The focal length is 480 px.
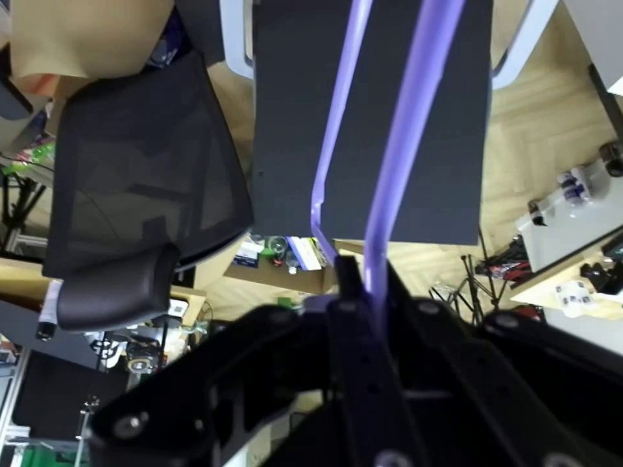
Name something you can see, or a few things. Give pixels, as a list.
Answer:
- hanger (408, 123)

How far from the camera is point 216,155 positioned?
972mm

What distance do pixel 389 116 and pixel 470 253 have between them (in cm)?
217.8

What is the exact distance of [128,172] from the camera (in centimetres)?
103.6

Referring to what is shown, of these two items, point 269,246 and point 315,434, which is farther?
point 269,246

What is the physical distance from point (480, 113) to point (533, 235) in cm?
183.1

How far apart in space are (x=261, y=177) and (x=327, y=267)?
1.609m

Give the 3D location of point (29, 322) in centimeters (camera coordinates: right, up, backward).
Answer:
(-93.1, -29.5, -150.8)

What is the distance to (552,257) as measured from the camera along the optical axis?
7.892 feet

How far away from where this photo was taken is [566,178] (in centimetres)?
231.2

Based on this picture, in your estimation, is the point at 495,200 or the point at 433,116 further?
the point at 495,200

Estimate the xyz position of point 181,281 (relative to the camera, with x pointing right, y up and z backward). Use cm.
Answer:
(-45.7, -16.7, -163.7)

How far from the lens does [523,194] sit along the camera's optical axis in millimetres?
2455

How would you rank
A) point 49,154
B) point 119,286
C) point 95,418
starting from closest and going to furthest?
point 95,418 → point 119,286 → point 49,154

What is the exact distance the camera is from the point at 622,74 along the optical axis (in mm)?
1143

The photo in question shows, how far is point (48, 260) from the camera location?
101.7 centimetres

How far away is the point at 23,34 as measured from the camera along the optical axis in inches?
39.15

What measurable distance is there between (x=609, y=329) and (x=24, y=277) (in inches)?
85.40
